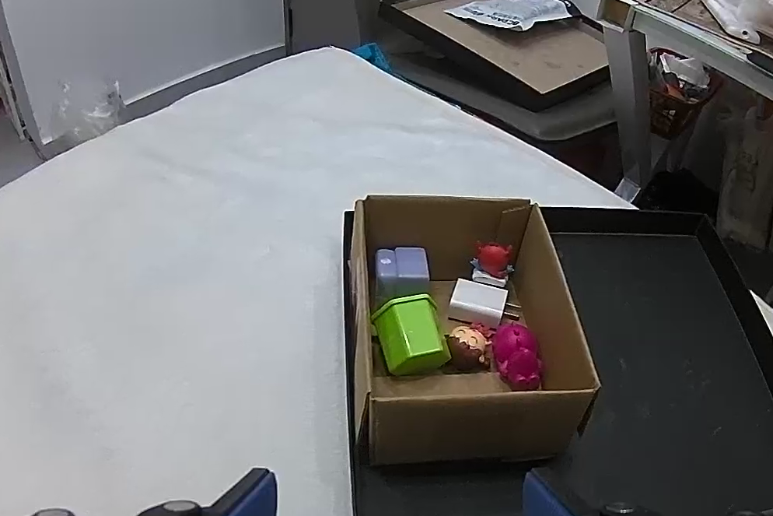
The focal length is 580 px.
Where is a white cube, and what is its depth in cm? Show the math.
Pixel: (477, 302)
Edges: (451, 298), (504, 308)
Apparent span = √((504 − 451)² + (308 − 298)²) = 54 px
Physical span ≈ 4.4 cm
Distance from the camera = focal length × physical span ÷ apparent span = 580 × 4.4 ÷ 54 = 47.3 cm
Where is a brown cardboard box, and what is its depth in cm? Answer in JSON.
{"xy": [470, 417], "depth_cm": 35.1}
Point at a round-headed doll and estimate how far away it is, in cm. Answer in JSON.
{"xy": [470, 347], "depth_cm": 43.9}
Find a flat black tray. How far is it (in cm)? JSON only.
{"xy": [665, 352], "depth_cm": 48.5}
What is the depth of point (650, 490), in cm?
40.1
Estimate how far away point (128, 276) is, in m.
0.52
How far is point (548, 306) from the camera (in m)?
0.43
